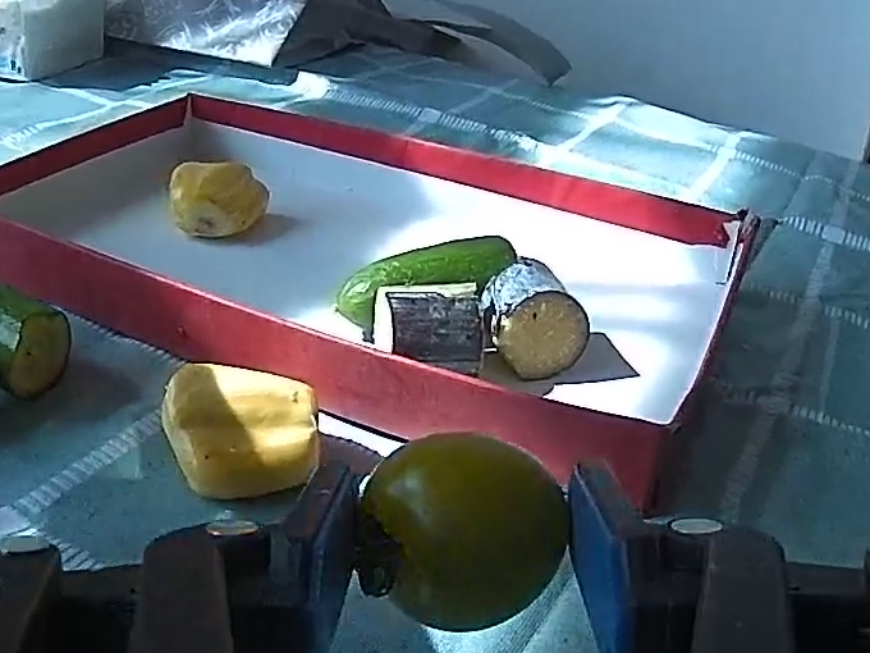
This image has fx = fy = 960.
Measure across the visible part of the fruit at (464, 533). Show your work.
Physical span ≈ 3.0 cm
Endpoints: (464, 433), (464, 633)
Apparent span = 633 − 433 = 200 px
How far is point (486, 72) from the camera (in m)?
0.749
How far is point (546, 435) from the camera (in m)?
0.285
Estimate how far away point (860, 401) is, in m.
0.365
